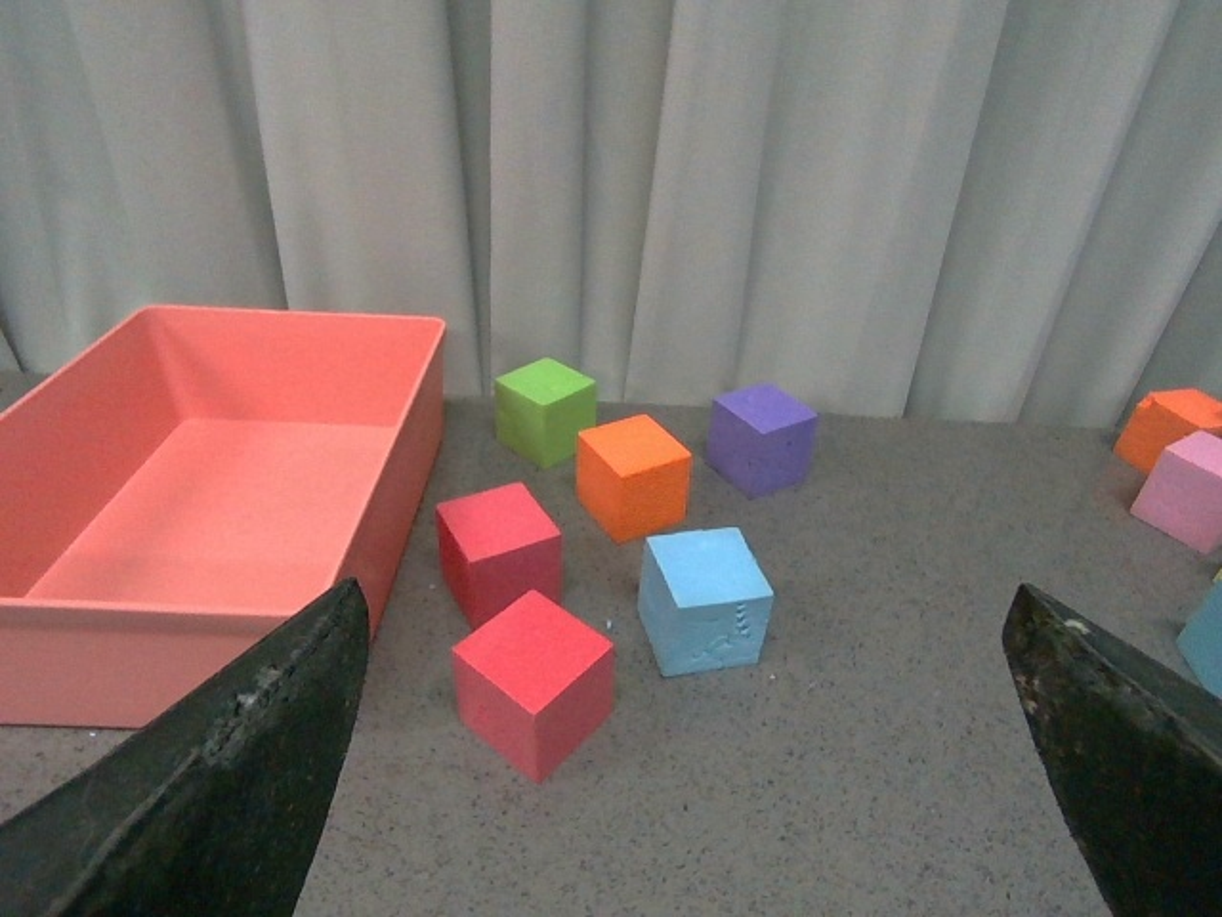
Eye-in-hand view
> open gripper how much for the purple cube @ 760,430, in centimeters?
Close to 8.4 cm.
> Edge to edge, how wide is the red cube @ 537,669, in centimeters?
8.1 cm wide.
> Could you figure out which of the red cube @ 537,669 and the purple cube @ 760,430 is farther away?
That's the purple cube.
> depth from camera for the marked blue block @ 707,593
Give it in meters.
Its depth is about 0.429 m.
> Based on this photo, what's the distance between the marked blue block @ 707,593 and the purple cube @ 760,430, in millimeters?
About 189 mm.
